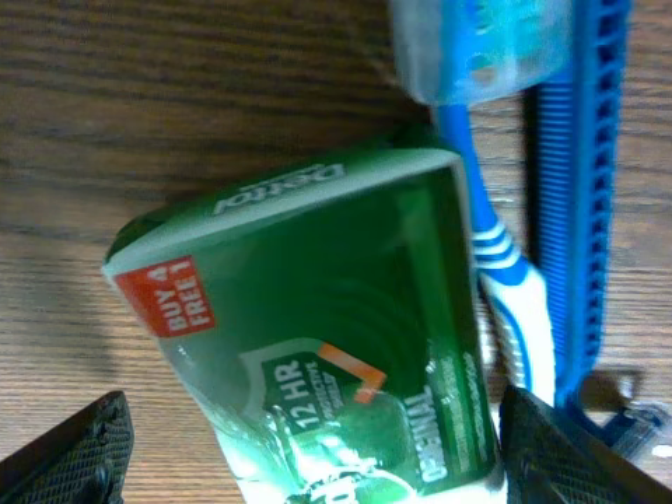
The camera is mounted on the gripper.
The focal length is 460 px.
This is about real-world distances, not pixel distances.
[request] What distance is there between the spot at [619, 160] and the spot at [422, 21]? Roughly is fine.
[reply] roughly 5 cm
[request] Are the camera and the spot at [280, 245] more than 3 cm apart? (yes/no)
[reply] yes
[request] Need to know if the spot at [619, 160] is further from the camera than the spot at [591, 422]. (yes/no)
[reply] no
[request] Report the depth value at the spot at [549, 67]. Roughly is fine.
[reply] Estimated at 7 cm.
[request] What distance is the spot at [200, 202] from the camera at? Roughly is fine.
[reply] Roughly 8 cm from the viewpoint.
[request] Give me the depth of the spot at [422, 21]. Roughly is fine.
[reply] Close to 7 cm.
